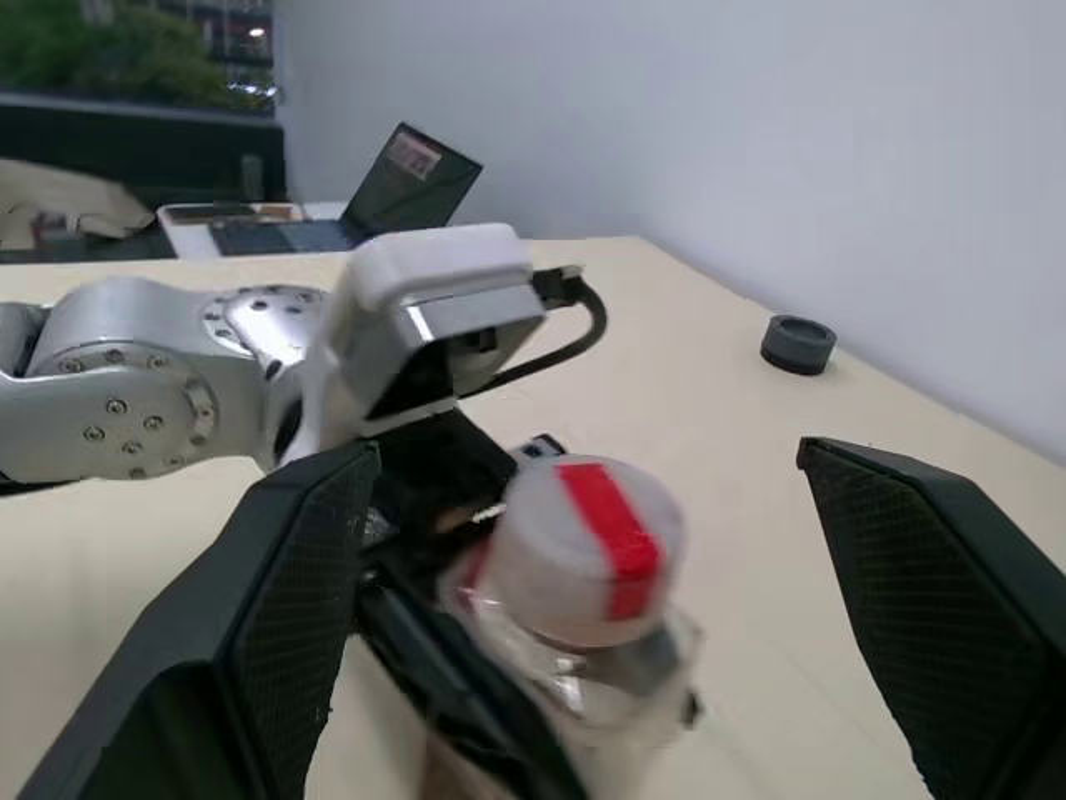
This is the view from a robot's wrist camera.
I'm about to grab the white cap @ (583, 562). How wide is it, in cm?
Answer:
My estimate is 3.6 centimetres.
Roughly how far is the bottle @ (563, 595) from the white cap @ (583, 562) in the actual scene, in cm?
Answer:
Around 0.8 centimetres, point to point.
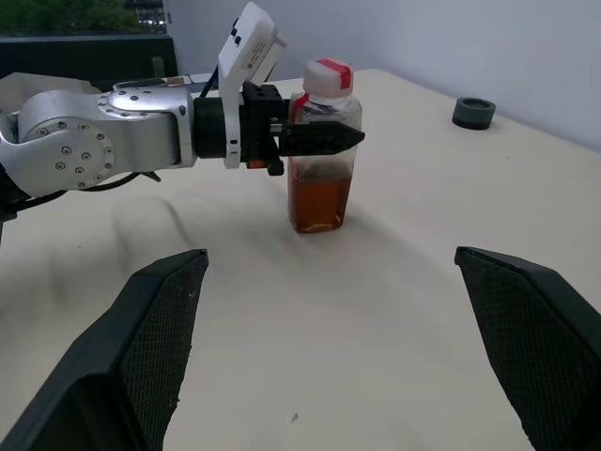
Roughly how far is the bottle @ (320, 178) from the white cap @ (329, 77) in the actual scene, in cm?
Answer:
Around 8.5 centimetres, point to point.
